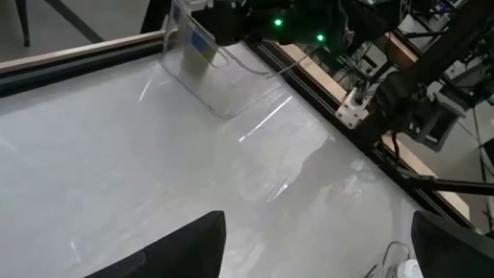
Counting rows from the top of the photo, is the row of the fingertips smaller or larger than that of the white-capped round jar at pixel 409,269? The row number is smaller for the fingertips.
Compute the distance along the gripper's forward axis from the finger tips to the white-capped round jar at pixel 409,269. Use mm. 196 millimeters from the fingertips.
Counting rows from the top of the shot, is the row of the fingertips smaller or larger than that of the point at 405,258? The row number is smaller for the fingertips.
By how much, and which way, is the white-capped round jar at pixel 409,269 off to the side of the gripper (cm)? Should be 12.1 centimeters to the right.
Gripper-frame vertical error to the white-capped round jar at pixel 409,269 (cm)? It's 16.8 centimeters down in the gripper's frame.
